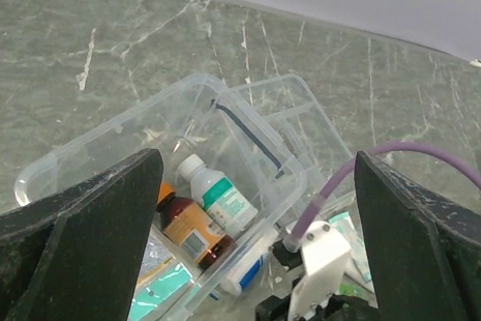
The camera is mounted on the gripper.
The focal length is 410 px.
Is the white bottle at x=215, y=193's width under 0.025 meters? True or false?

false

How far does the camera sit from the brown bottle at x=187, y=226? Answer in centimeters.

40.9 centimeters

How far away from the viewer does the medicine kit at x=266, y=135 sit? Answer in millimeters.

416 millimeters

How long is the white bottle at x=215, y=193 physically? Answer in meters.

0.101 meters

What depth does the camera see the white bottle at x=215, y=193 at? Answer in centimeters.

44.2 centimeters

